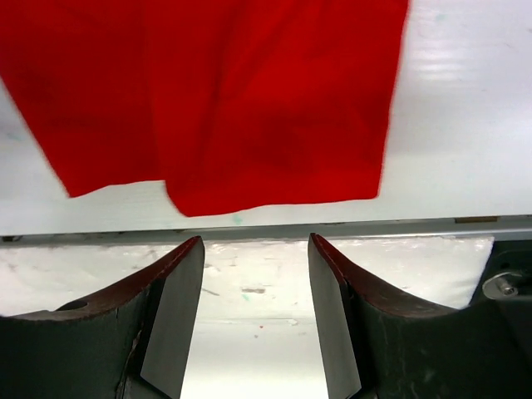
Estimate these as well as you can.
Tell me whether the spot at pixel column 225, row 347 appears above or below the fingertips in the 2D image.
Below.
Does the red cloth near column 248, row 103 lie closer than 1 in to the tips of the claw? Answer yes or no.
No.
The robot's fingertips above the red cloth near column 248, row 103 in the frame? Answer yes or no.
No.
